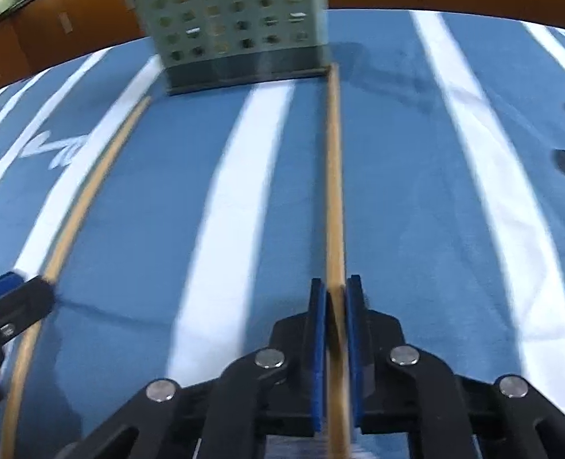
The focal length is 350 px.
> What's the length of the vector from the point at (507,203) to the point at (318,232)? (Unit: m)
~0.091 m
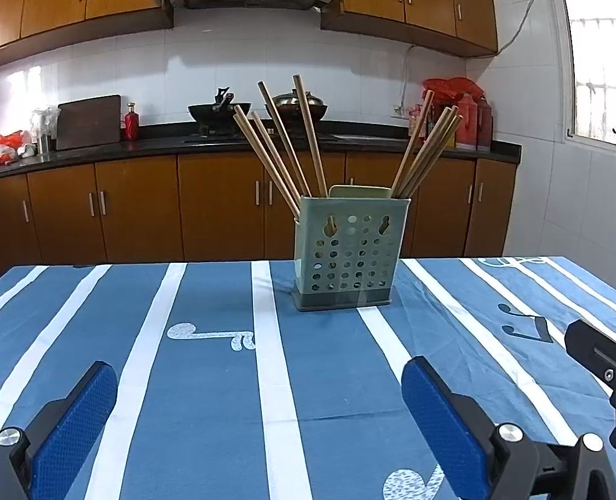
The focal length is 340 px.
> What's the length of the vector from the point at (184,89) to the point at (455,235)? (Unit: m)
~1.775 m
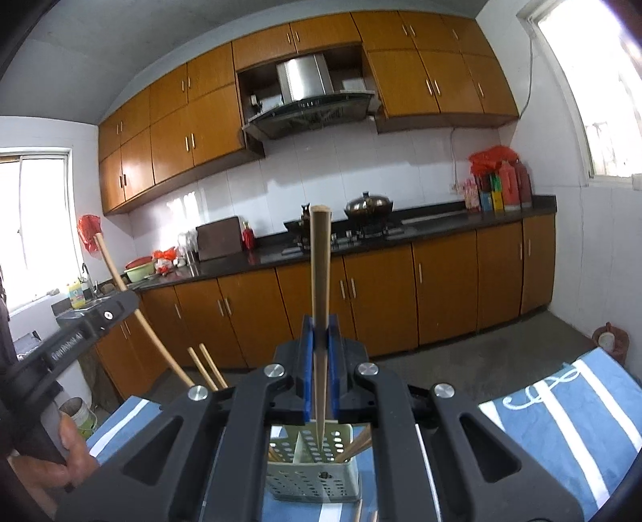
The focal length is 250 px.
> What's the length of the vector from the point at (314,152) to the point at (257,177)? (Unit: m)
~0.490 m
